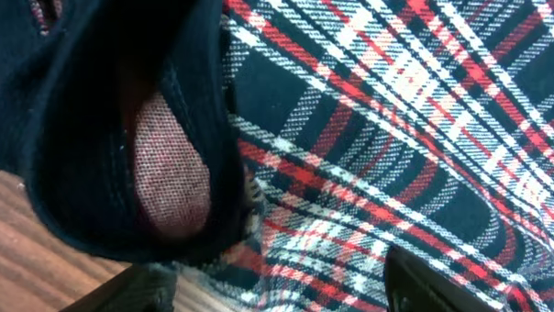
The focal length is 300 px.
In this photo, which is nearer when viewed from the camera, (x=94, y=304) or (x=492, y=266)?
(x=94, y=304)

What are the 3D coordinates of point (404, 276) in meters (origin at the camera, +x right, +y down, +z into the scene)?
(0.035, 0.033, 0.081)

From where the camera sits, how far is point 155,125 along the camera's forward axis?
0.088 m

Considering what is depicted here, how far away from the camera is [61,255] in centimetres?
11.6

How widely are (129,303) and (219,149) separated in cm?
4.4

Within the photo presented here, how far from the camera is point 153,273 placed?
8.1 centimetres

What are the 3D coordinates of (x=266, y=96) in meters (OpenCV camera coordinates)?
(-0.003, -0.018, 0.090)

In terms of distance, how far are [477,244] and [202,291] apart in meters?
0.116

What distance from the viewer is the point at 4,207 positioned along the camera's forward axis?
107mm

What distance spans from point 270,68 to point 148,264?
6.5 centimetres

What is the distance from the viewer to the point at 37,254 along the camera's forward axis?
0.371 feet

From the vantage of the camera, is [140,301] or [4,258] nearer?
[140,301]

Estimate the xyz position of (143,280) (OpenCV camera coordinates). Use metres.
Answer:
(-0.034, 0.031, 0.075)

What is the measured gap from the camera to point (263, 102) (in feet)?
0.295

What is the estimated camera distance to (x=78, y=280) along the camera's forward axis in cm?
11.9

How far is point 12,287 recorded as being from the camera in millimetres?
114

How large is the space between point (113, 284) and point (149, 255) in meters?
0.014

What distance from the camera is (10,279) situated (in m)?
0.113

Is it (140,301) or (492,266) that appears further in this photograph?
(492,266)
